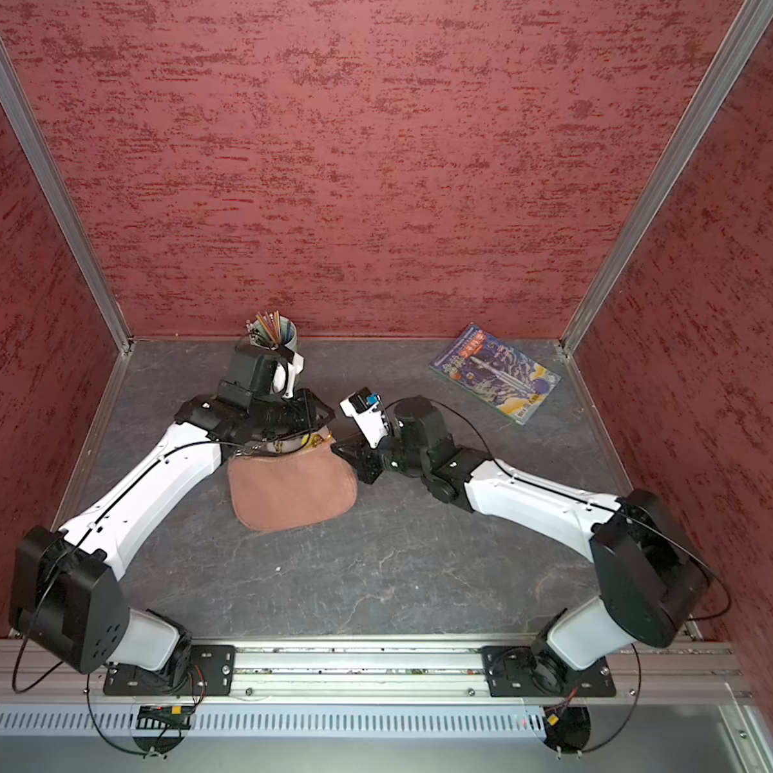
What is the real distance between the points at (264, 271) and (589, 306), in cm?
80.3
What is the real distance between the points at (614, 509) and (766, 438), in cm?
44.6
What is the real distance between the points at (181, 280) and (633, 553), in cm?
102.8
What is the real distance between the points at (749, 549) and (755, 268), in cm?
44.5
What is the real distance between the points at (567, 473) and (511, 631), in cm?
36.2
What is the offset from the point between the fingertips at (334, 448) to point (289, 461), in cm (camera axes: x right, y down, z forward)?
-8.3, 3.0, 3.2
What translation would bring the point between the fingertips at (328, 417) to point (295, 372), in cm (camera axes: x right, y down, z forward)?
-5.2, -7.5, -4.6
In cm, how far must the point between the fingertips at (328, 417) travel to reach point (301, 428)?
10.6
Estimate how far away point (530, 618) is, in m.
0.81
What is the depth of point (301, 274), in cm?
111.2
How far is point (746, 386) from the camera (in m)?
0.75
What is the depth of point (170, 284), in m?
1.14
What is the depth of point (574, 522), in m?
0.49
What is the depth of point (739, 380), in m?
0.77
